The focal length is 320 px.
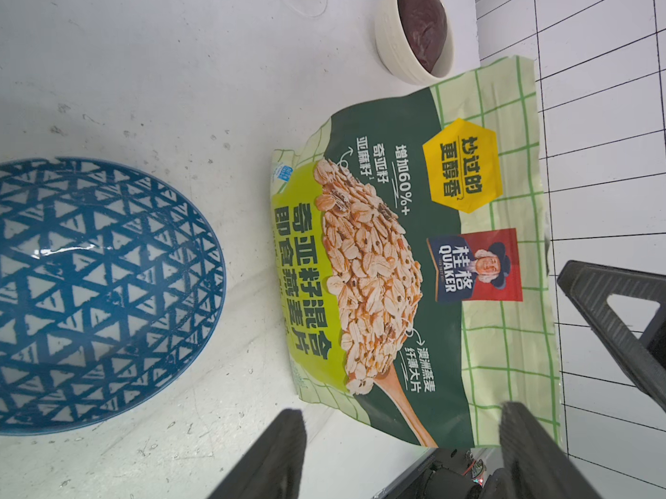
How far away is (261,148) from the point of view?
11.21 inches

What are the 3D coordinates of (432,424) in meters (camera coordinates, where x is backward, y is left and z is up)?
(-0.198, -0.064, -0.103)

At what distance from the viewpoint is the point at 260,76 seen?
0.285 metres

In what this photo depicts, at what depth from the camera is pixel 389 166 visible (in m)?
0.192

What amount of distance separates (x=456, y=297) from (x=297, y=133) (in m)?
0.209

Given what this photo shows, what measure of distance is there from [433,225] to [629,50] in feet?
1.729

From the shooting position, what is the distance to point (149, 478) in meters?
0.234

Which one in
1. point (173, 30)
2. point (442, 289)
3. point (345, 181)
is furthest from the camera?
point (173, 30)

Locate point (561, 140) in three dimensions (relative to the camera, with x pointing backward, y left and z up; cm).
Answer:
(-48.9, -39.5, 17.6)

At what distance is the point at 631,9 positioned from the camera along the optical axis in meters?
0.402

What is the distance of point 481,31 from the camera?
58.1 cm

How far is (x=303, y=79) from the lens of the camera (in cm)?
31.2

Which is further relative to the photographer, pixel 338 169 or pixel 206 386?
pixel 206 386

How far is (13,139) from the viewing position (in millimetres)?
200

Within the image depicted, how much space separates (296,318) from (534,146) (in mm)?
189

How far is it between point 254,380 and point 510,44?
2.174 ft

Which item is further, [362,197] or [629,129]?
[629,129]

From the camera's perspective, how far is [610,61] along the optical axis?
42.6 centimetres

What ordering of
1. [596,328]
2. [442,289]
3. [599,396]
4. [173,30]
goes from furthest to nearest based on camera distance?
[599,396]
[173,30]
[442,289]
[596,328]

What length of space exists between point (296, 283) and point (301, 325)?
0.097 feet

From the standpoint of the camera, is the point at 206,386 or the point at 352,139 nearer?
the point at 352,139

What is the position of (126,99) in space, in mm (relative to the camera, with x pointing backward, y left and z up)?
(-229, 131, 93)

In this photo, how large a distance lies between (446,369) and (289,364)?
6.02 inches
